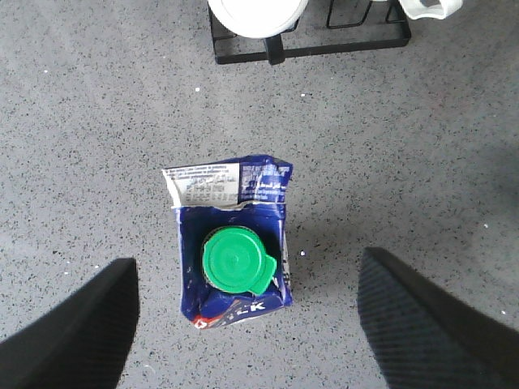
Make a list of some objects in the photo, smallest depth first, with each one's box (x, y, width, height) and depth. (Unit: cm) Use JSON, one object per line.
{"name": "blue carton with green cap", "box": [162, 155, 131, 174], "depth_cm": 20.2}
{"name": "black dish rack", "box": [209, 0, 202, 64], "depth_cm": 46.3}

